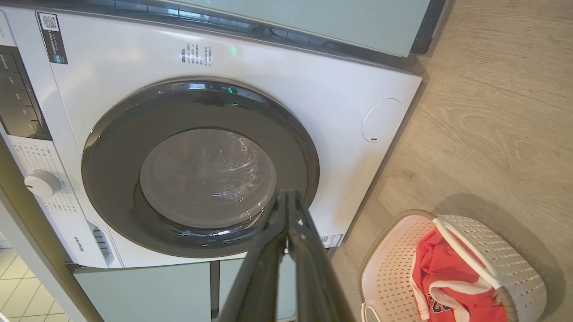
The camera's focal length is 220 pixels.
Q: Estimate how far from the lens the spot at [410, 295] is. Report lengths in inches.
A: approximately 18.9 in
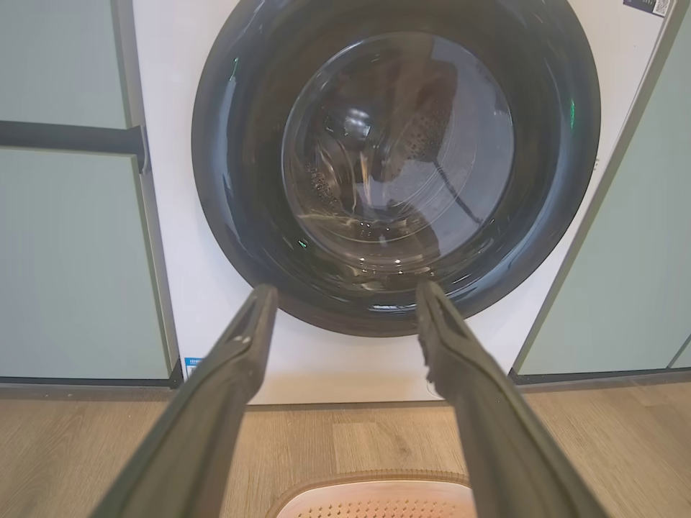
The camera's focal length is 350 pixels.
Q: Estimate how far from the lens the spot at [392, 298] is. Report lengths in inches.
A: approximately 19.9 in
